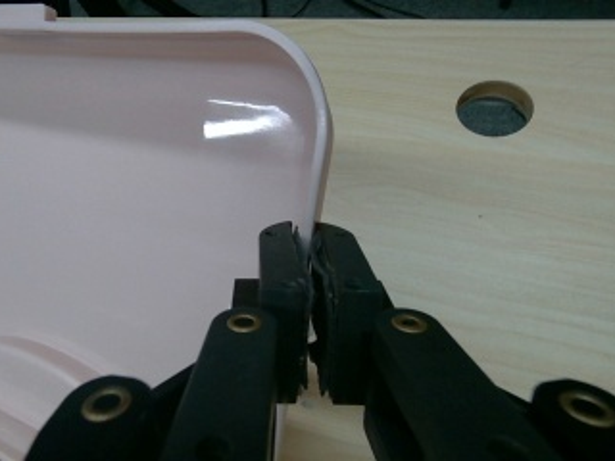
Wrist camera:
> Camera-wise, the spot at (223, 442) or the spot at (339, 315), which is closer? Reply in plain English.
Of the spot at (223, 442) and the spot at (339, 315), nearest the camera position is the spot at (223, 442).
> Camera-wise, the spot at (350, 425) or the spot at (500, 150), which is closer? Reply in plain English.
Of the spot at (350, 425) and the spot at (500, 150), nearest the camera position is the spot at (350, 425).
> Camera-wise, the spot at (344, 325) or the spot at (581, 208), which is closer? Reply in plain English.
Of the spot at (344, 325) and the spot at (581, 208), nearest the camera position is the spot at (344, 325).
> Under 20 cm from the camera, the spot at (592, 191)? Answer yes or no.
No
> how far away is the spot at (500, 150) from the spot at (581, 208)
(Unit: centimetres) Roughly is fine. Reply in plain English.
distance from the spot at (581, 208) to the spot at (500, 150) is roughly 6 cm
> What is the Euclidean distance between the spot at (339, 315) and the spot at (350, 425) (centimetres)? Roughly is fine. Reply in plain English.
The straight-line distance between the spot at (339, 315) and the spot at (350, 425) is 19 cm.
